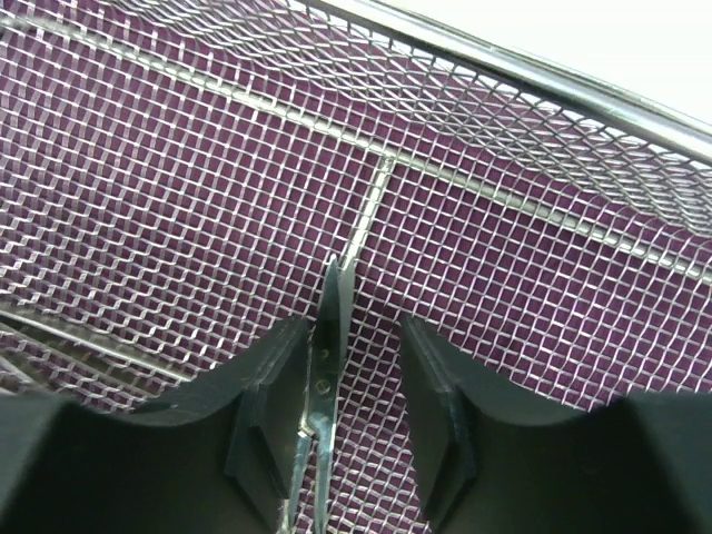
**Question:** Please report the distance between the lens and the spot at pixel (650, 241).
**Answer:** about 0.144 m

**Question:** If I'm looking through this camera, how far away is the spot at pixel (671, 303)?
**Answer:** about 0.146 m

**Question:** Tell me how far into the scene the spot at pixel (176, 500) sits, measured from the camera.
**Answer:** about 0.050 m

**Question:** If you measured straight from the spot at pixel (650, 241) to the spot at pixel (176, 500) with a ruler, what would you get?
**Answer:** about 0.156 m

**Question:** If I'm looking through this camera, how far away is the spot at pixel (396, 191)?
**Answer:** about 0.148 m

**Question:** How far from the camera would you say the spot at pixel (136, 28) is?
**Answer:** about 0.146 m

